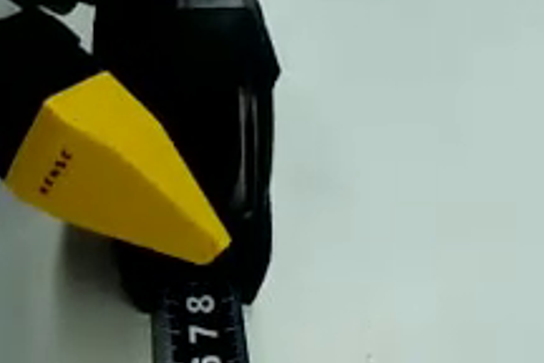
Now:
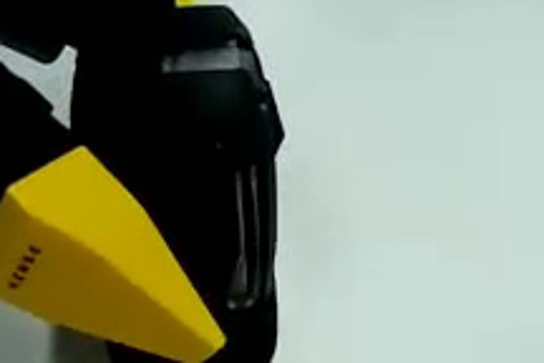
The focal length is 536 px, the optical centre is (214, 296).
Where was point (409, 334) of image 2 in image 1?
[398, 280]
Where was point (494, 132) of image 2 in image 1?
[484, 103]
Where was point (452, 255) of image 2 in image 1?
[440, 212]
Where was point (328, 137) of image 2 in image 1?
[324, 101]
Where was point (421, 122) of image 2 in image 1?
[414, 90]
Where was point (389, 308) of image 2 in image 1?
[379, 257]
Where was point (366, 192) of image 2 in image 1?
[359, 152]
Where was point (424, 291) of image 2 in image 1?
[413, 242]
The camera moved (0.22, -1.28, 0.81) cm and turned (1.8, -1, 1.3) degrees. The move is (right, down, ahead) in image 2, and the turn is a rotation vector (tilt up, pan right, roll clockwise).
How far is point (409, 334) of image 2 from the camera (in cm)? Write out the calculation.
Same point in image 1: (398, 280)
Lens distortion: too large to triangulate
Estimated depth ~ 15.8 cm
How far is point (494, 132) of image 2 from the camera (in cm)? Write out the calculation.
Same point in image 1: (484, 103)
Lens distortion: too large to triangulate
Estimated depth ~ 21.1 cm
